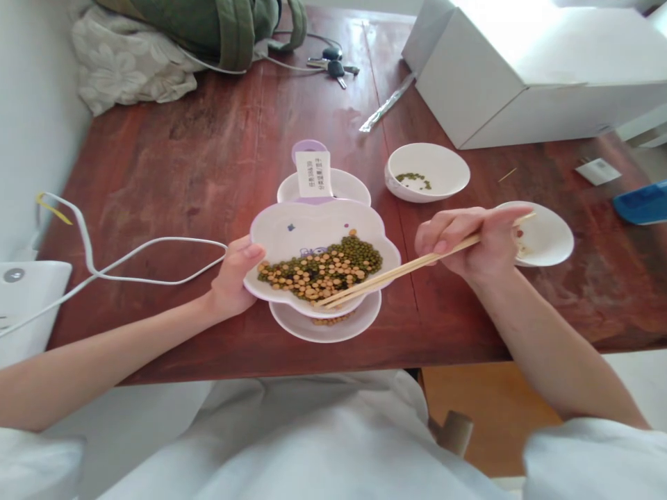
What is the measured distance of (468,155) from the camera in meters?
0.409

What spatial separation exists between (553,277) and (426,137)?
1.222ft

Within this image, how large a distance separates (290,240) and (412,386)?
1.526 feet

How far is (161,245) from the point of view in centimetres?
27.6

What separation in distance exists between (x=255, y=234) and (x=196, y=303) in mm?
120

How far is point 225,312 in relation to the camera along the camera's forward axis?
0.677 feet

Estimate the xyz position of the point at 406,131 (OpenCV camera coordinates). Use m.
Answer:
(0.135, -0.291, 0.411)

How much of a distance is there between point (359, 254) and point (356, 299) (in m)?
0.061

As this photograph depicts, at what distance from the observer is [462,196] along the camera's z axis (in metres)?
0.376

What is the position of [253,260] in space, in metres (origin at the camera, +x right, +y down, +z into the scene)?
(-0.063, 0.011, 0.168)

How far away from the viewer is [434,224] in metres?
0.202

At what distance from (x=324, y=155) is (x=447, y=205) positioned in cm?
26.4

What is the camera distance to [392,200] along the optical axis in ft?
1.174

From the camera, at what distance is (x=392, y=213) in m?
0.352

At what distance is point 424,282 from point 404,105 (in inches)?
17.57

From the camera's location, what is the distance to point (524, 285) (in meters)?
0.237

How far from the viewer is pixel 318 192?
18.8 cm

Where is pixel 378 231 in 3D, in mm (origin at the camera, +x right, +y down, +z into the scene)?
(42, -23, 210)
